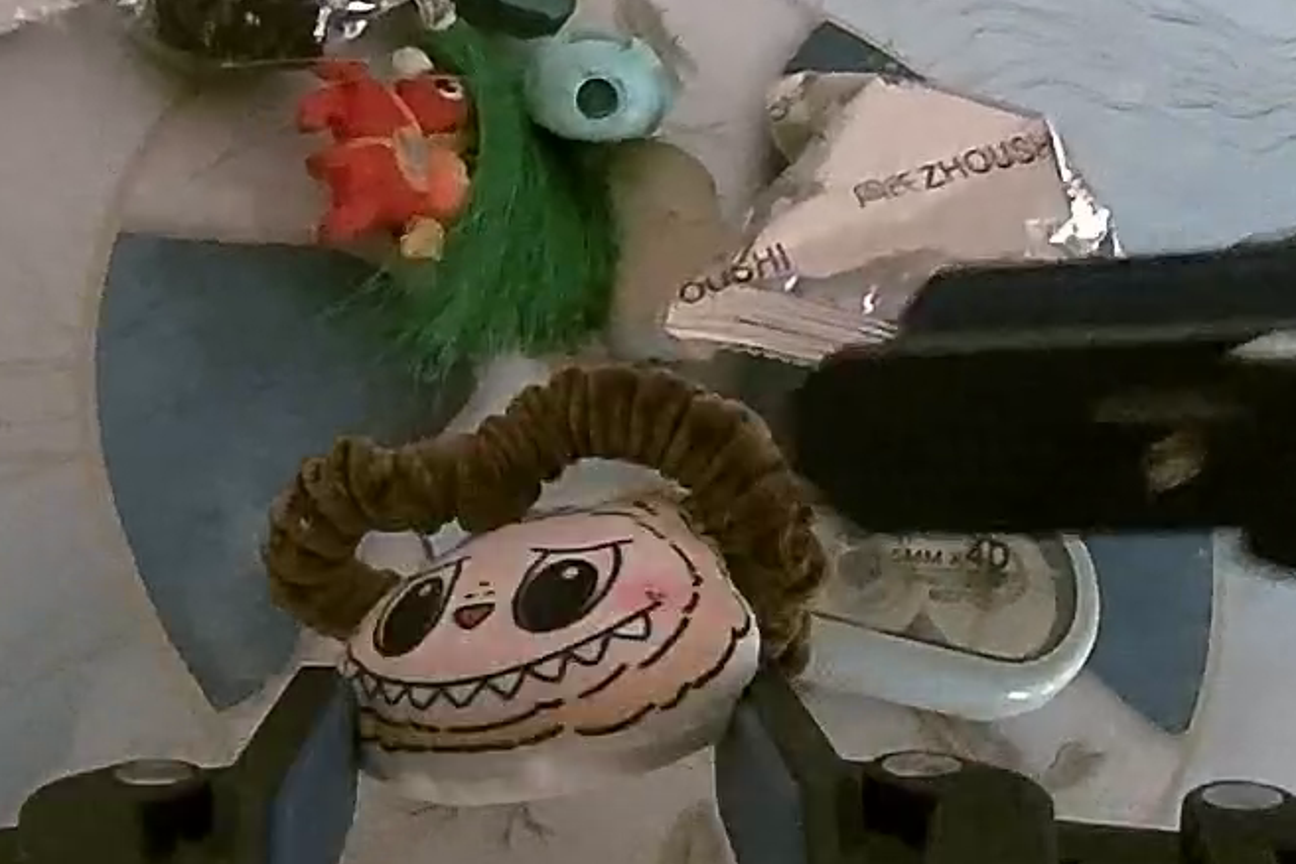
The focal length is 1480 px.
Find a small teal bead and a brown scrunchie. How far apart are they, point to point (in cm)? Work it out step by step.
Small teal bead: at (602, 81), depth ≈ 28.9 cm
Brown scrunchie: at (553, 446), depth ≈ 16.1 cm
Gap across the image ≈ 6.4 cm
Depth gap = 28.9 - 16.1 = 12.8 cm
Straight-line distance = √(gap across the image² + depth gap²) = √(6.4² + 12.8²) = 14.3 cm
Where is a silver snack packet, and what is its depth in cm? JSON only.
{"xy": [898, 219], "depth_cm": 27.0}
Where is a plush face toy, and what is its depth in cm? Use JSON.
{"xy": [553, 624], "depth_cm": 14.5}
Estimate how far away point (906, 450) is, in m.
0.133
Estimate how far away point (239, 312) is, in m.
0.264
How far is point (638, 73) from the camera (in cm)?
28.5
